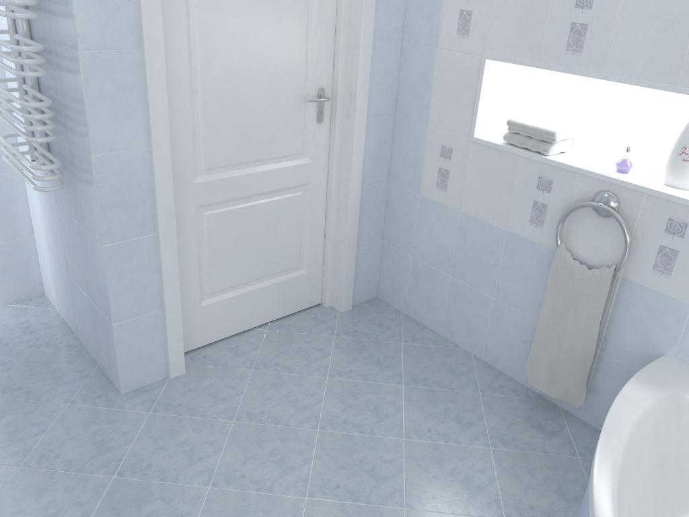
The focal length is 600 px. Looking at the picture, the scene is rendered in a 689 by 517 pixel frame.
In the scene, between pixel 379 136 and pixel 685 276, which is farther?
pixel 379 136

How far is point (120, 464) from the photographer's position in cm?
210

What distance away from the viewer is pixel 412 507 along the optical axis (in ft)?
6.59

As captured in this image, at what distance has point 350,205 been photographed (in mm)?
2872

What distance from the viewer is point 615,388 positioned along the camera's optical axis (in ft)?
7.61

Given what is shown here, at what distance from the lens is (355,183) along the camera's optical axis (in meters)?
2.84

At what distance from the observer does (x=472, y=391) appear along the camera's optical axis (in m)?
2.59

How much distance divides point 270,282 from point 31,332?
1133 millimetres

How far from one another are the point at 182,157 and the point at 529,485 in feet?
5.85

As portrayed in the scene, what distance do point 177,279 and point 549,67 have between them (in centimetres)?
164

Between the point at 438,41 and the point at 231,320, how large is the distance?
61.6 inches

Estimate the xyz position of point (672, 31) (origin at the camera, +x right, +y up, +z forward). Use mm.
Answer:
(1027, 709, 1868)

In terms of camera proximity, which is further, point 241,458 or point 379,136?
point 379,136

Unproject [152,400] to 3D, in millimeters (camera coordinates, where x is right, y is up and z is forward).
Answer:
(-776, -575, 2410)

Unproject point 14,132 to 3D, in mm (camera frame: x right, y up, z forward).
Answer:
(-1359, 517, 2456)

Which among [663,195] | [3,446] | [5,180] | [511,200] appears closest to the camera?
[663,195]

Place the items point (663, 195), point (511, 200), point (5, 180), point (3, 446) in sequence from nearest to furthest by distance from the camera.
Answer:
point (663, 195), point (3, 446), point (511, 200), point (5, 180)

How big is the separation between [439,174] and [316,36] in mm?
815

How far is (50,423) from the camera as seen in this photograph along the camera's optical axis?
2.26m

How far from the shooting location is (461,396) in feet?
8.40

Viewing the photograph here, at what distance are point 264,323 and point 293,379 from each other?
47cm

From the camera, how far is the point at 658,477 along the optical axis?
1.92 m

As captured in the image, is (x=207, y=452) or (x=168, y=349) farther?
(x=168, y=349)
